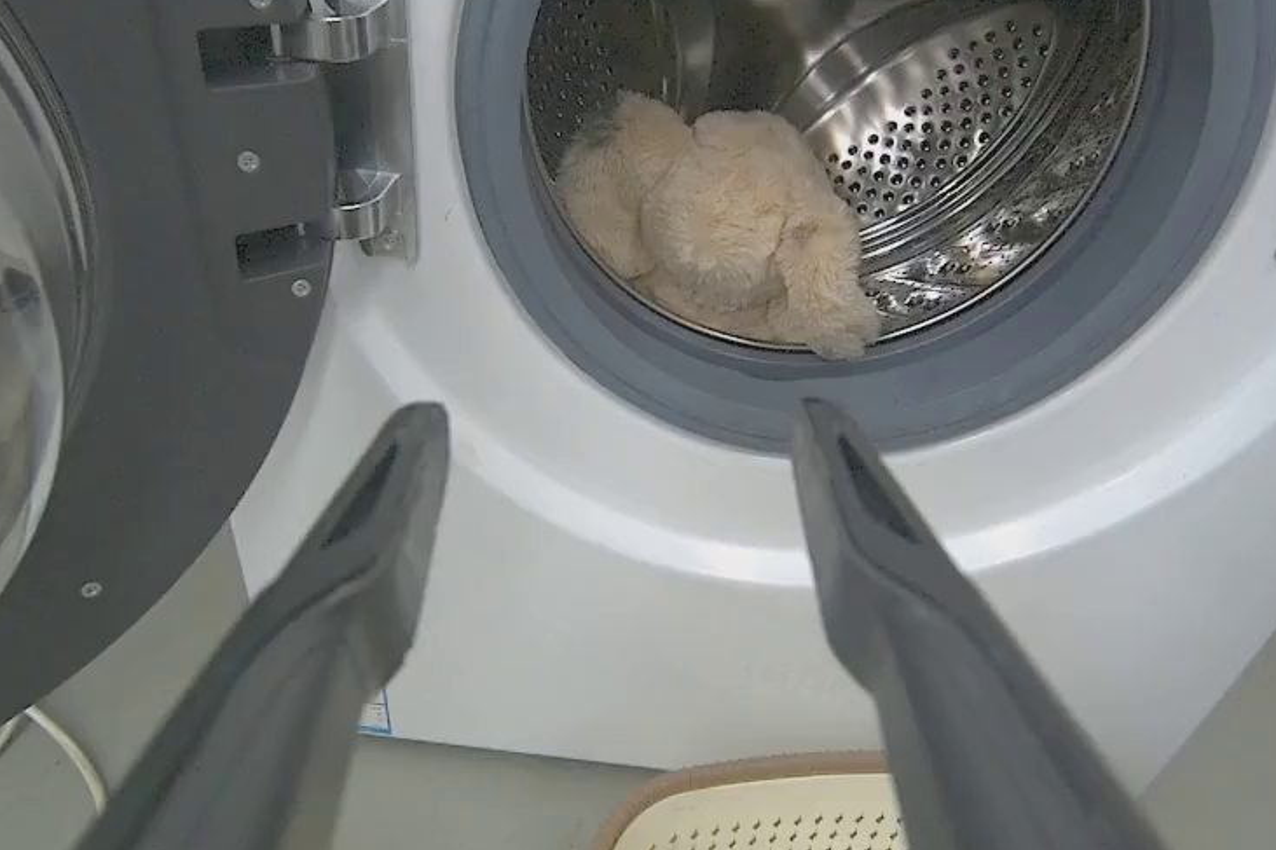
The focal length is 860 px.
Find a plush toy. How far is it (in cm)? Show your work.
Location: (713, 219)
Opposite edges: (701, 323), (753, 114)
Apparent span = sqrt((753 - 701)**2 + (323 - 114)**2) = 215 px
Real span ~ 12.5 cm
Distance = focal length * real span / apparent span = 860 * 12.5 / 215 = 50.0 cm
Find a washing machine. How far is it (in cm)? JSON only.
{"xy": [75, 75], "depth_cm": 26.3}
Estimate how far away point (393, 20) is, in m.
0.35
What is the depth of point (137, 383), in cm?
32.2
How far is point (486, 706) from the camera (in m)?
0.57
